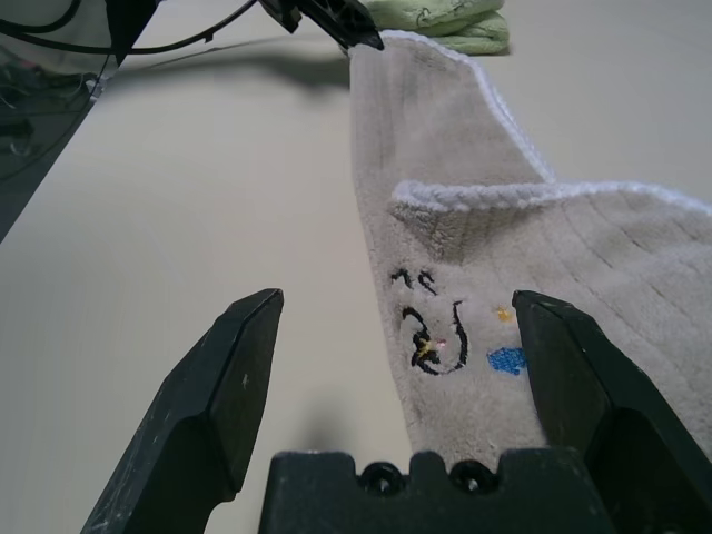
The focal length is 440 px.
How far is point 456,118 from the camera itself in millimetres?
296

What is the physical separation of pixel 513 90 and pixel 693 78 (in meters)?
0.187

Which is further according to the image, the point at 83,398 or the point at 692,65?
the point at 692,65

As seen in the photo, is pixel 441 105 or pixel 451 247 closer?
pixel 451 247

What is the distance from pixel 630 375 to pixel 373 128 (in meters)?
0.240

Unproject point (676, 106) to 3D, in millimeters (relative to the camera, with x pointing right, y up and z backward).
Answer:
(268, 134, -354)

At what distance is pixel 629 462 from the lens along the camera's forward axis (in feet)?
0.243

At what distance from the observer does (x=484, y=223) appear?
186 millimetres

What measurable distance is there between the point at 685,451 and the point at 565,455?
0.84 inches

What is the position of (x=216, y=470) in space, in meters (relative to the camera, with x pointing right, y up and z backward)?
(-0.026, -0.038, -0.082)

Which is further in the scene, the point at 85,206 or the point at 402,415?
the point at 85,206

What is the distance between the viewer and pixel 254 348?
10.1 cm

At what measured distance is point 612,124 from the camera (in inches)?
12.75

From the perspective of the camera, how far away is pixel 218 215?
9.08 inches

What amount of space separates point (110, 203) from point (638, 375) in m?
0.249

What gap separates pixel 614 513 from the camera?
0.247 ft

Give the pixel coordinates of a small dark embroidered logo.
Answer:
(425,336)

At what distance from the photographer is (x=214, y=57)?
410 mm
